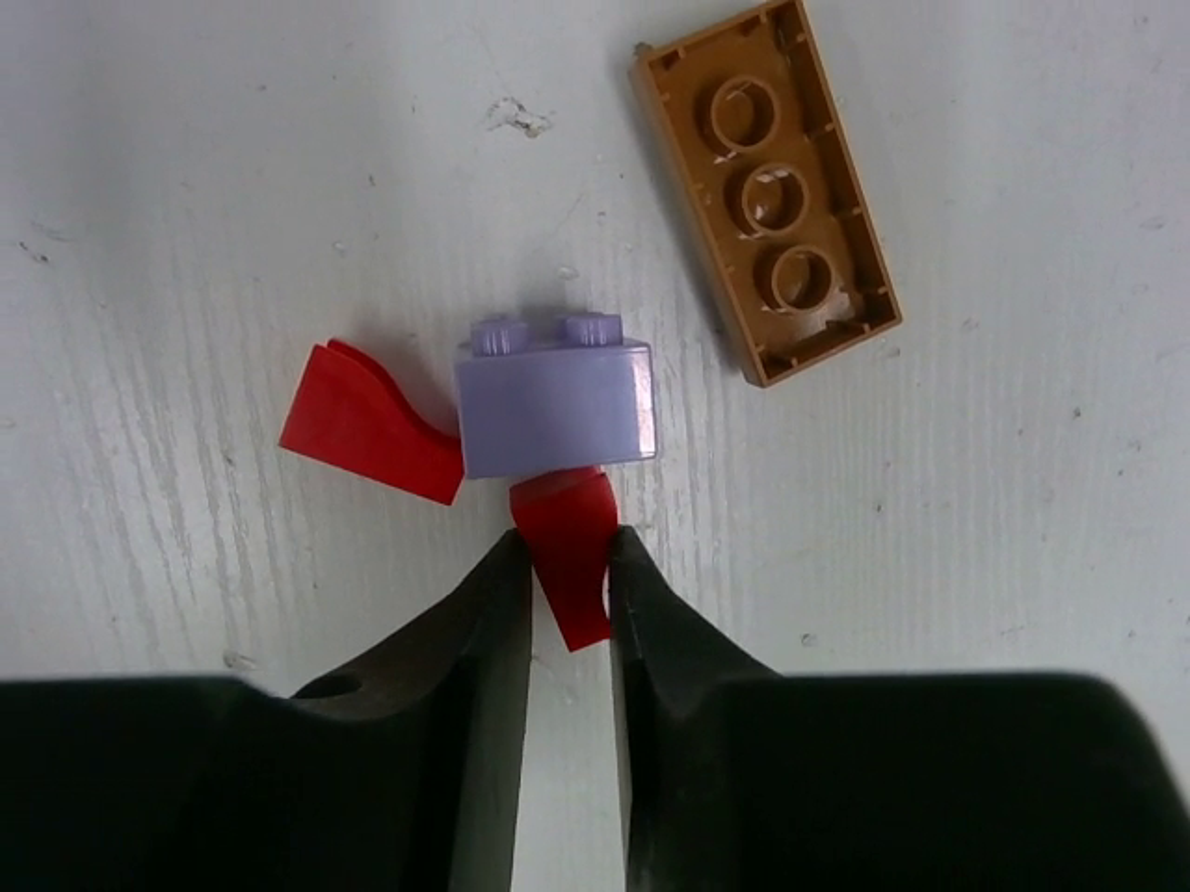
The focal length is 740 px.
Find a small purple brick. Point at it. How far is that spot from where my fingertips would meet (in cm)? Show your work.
Where the fingertips would meet: pixel (573, 546), depth ≈ 14.9 cm
Small purple brick: pixel (555, 404), depth ≈ 11.7 cm
Forward = object depth − fingertip depth = 11.7 − 14.9 = -3.2 cm
Right of the fingertips ≈ -0.2 cm
Down from the fingertips ≈ -2.7 cm
Distance = √(forward² + right² + down²) = √((-3.2)² + (-0.2)² + (-2.7)²) = 4.2 cm
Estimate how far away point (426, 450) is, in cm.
13.1
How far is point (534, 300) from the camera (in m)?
0.14
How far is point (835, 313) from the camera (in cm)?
14.7
